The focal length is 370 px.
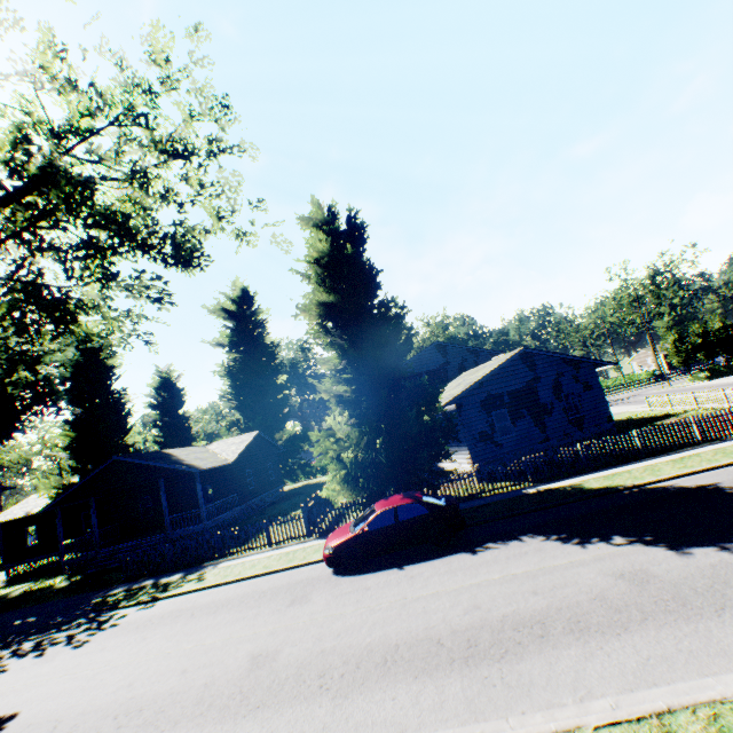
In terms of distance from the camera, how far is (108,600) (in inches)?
599

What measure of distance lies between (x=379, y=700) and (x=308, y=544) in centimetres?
1070

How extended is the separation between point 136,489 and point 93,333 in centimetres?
2728

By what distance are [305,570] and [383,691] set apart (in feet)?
24.9

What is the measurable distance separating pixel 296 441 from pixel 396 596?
3294 centimetres

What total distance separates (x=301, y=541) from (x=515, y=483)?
10.1 meters

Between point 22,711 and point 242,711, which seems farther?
point 22,711

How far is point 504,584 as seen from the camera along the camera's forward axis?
334 inches

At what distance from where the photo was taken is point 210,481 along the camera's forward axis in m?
28.9

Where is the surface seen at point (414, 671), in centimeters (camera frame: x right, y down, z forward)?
(82, 529, 636)

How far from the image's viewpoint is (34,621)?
15156mm

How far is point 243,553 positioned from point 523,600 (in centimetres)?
1391

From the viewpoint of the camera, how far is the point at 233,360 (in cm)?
4369

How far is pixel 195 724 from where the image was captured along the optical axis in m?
6.45

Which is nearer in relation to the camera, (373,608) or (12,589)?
(373,608)

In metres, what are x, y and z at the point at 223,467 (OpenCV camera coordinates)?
(-11.26, 8.00, 28.94)

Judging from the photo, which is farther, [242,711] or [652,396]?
[652,396]

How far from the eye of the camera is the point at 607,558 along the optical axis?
8.48 metres

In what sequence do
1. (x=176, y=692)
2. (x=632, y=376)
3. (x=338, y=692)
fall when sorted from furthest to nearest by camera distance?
1. (x=632, y=376)
2. (x=176, y=692)
3. (x=338, y=692)

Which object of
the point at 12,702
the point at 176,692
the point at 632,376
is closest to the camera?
the point at 176,692

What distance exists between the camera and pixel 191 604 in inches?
495

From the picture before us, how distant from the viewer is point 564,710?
4.88m

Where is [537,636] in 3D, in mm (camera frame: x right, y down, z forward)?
(3013, 4746, 6449)
